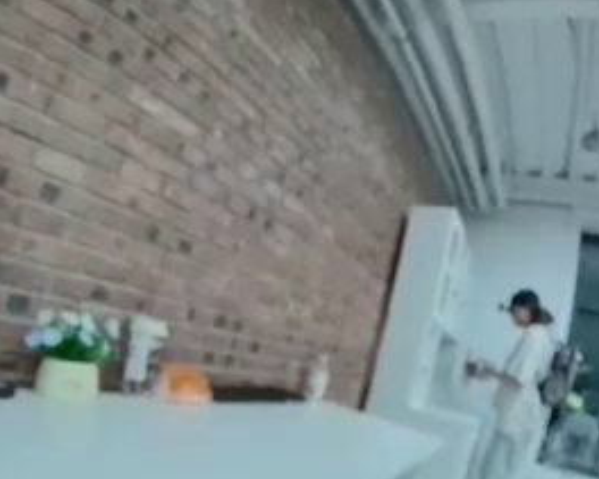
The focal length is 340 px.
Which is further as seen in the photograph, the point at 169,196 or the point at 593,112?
the point at 593,112

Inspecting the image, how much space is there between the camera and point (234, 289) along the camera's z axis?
106.3 centimetres

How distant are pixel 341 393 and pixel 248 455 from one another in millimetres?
1187

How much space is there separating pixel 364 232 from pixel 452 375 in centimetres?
163.0

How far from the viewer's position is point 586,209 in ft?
8.179

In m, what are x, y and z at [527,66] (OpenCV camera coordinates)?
(1.371, -1.182, 1.941)

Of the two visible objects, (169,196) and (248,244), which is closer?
(169,196)

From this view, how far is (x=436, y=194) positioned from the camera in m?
2.649

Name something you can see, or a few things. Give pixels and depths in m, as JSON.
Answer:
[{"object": "desk", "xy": [164, 455], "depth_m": 0.443}]

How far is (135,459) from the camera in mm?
403

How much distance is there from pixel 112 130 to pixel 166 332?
485mm

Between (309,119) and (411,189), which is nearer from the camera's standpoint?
(309,119)

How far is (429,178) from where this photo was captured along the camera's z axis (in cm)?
248.4

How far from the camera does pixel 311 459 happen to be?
0.569 meters

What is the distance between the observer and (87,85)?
723 millimetres

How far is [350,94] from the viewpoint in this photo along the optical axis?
62.24 inches

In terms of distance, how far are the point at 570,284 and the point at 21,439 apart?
3.300 m

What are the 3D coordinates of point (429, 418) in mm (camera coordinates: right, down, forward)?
(678, 893, 1504)
